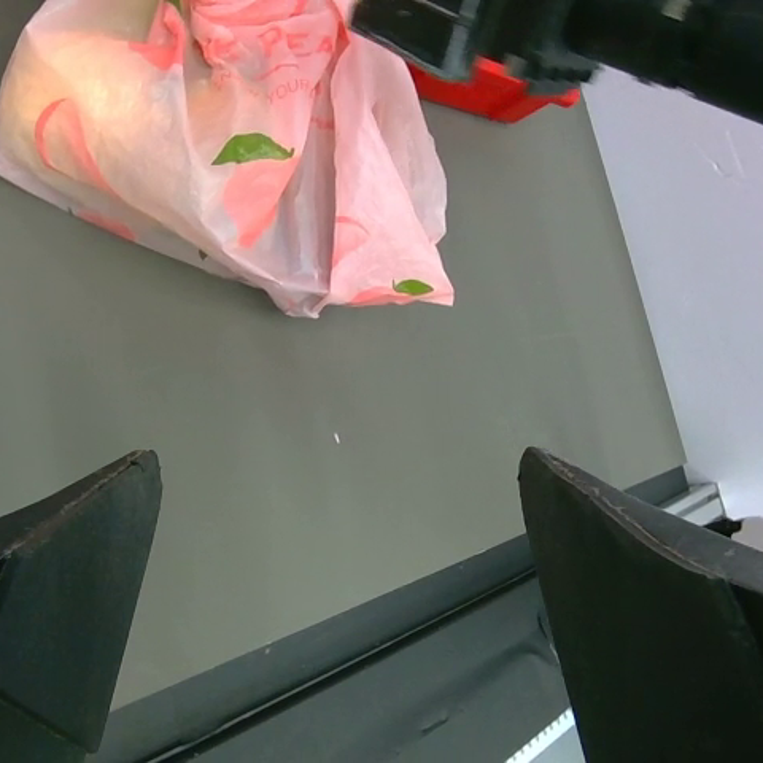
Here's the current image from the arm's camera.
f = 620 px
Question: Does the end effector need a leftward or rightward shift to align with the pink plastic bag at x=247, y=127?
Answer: Left

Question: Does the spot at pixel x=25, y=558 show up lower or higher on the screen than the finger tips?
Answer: Lower

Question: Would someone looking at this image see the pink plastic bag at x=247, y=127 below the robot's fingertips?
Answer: No

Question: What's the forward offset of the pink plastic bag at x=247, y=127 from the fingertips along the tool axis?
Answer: 235 millimetres

